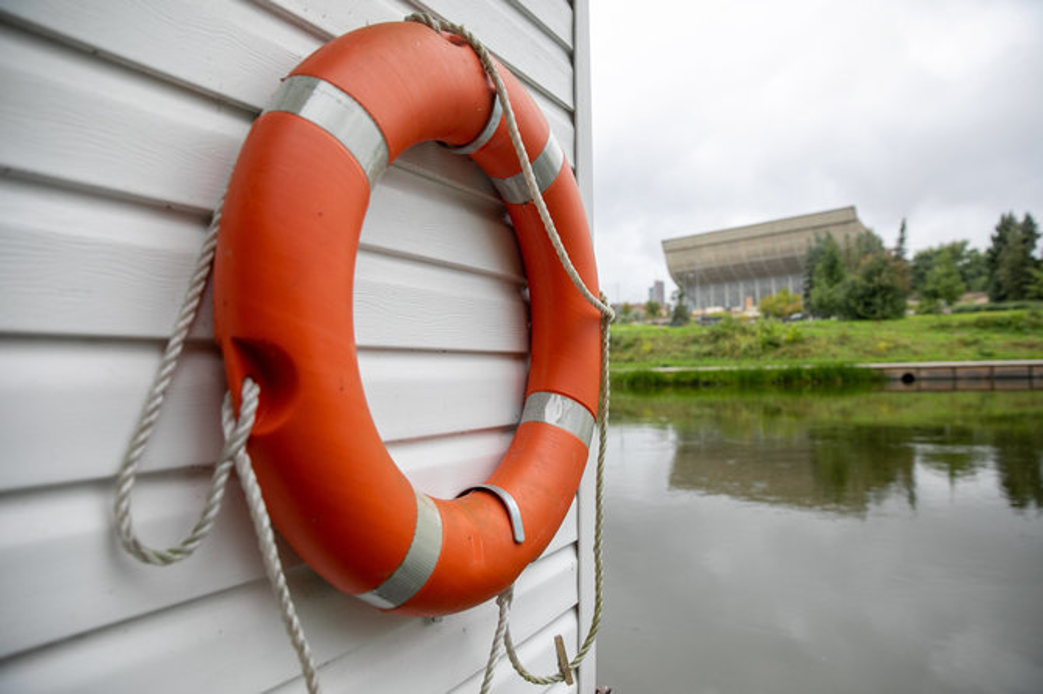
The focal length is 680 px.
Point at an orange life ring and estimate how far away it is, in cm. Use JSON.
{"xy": [318, 322], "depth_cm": 80.8}
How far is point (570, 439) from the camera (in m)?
0.974
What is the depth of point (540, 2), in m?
1.081
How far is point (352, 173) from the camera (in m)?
0.834
